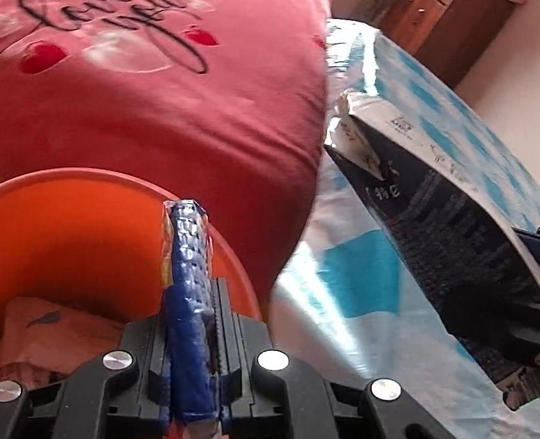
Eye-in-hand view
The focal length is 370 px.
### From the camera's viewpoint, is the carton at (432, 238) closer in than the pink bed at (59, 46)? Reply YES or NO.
YES

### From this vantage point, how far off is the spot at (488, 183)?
39.9 cm

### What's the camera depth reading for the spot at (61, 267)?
27.8 cm

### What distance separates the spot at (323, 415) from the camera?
6.6 cm

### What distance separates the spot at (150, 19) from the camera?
43.8 cm

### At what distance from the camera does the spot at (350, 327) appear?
17.6 cm

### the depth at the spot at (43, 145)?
30.0 cm

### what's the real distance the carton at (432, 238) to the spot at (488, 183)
37.6 cm

